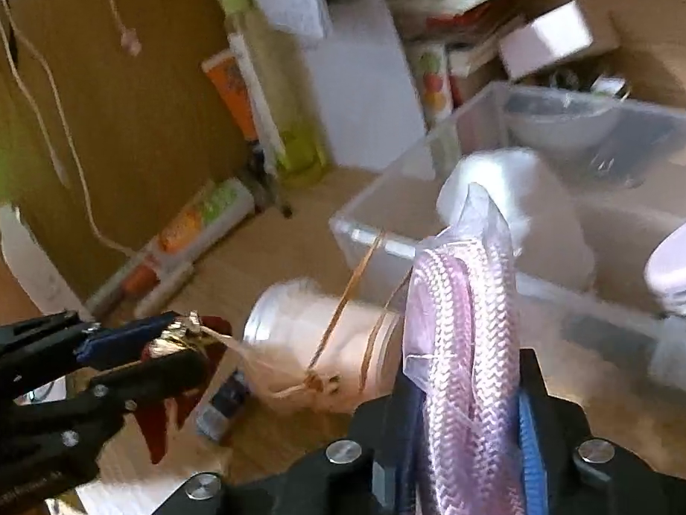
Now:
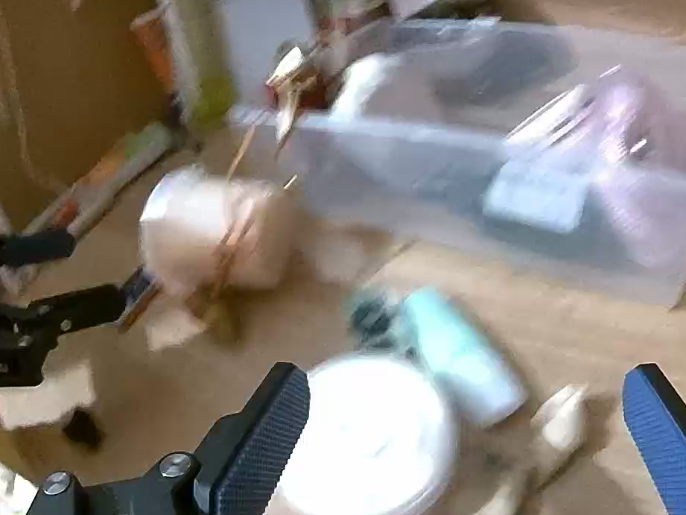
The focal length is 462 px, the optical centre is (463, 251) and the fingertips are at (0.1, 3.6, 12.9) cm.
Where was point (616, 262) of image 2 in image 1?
out of view
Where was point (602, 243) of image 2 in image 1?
out of view
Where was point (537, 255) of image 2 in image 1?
out of view
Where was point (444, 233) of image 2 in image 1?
[585, 377]
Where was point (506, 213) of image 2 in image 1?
[668, 384]
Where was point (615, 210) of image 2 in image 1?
out of view
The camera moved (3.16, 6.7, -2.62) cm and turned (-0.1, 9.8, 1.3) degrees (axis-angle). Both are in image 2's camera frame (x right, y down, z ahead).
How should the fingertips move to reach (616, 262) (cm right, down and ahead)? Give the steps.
In image 1: out of view, so can't triangulate
Depth by eye ~ 19.5 cm
Right of the camera ~ 6.7 cm
Down from the camera ~ 0.5 cm
Offset = (right, down, depth) - fingertips = (6.7, 0.5, 19.5) - (0.1, 3.6, 12.9) = (6.6, -3.1, 6.6) cm
Between the fingers? no
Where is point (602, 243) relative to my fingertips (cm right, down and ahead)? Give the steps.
In image 1: out of view, so can't triangulate
Depth by eye ~ 19.1 cm
Right of the camera ~ 5.9 cm
Down from the camera ~ -0.3 cm
Offset = (right, down, depth) - fingertips = (5.9, -0.3, 19.1) - (0.1, 3.6, 12.9) = (5.8, -3.9, 6.2) cm
Between the fingers? no
